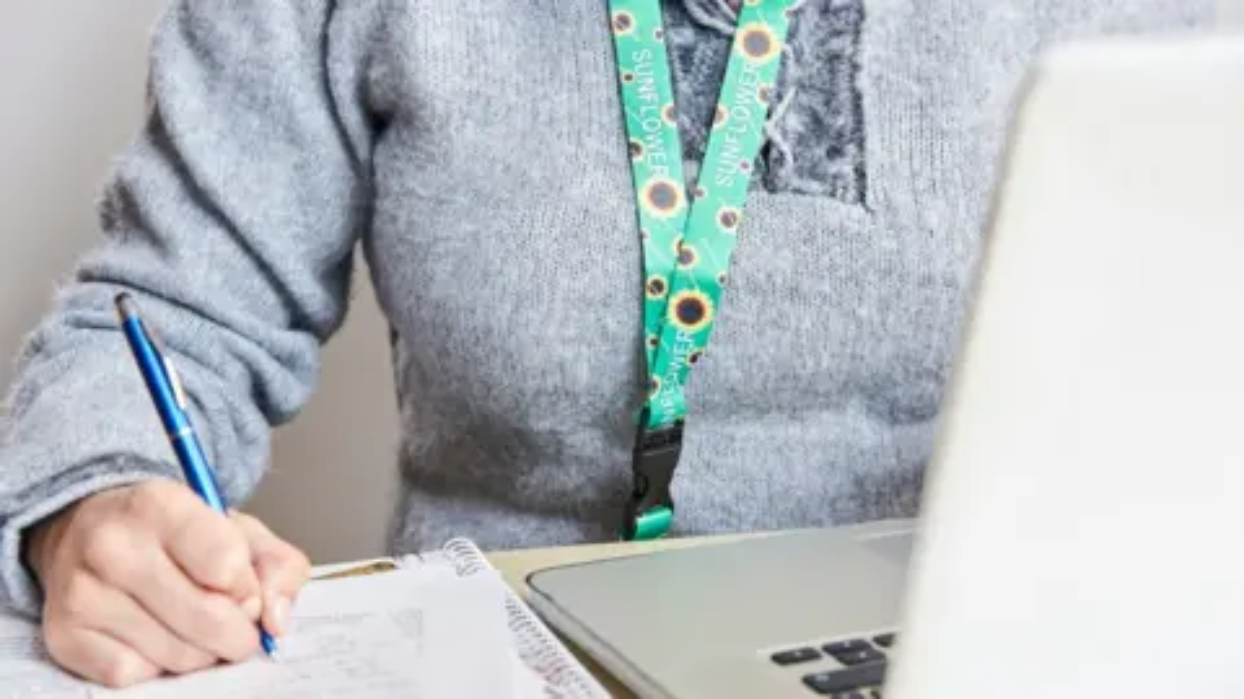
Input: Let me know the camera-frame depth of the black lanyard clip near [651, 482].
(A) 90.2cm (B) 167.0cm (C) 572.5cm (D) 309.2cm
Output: (A)
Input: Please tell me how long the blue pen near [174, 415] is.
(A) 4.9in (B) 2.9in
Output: (A)
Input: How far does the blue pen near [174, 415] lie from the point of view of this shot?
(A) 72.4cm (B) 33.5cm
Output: (A)
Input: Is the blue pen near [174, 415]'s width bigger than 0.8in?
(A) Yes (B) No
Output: (B)
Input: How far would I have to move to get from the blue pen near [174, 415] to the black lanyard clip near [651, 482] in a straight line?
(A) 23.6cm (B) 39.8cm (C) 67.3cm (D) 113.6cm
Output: (A)
